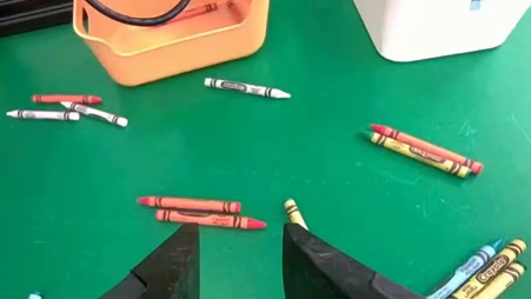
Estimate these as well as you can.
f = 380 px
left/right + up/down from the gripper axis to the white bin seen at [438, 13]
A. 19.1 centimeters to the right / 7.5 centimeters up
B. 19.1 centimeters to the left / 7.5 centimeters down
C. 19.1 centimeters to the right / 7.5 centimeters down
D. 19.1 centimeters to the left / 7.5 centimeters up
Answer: A.
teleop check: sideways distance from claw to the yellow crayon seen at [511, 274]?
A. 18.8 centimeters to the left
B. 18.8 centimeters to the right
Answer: B.
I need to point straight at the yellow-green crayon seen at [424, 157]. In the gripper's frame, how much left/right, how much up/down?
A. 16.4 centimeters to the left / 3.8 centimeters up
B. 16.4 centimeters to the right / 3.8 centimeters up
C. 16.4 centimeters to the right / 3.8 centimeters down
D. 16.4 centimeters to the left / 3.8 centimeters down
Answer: C.
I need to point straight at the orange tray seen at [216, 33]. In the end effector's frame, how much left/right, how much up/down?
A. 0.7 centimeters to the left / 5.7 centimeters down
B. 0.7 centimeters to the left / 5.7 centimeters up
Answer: B.
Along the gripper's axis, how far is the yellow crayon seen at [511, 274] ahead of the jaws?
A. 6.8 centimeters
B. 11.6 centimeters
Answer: B.
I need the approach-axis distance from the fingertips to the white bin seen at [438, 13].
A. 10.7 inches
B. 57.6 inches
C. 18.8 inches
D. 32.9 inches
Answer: A.
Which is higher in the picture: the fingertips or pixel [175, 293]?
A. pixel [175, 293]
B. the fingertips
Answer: B.
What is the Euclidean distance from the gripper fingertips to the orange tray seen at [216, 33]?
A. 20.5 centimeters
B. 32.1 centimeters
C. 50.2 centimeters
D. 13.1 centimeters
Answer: B.
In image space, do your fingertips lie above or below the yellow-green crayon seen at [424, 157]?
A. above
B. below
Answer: B.
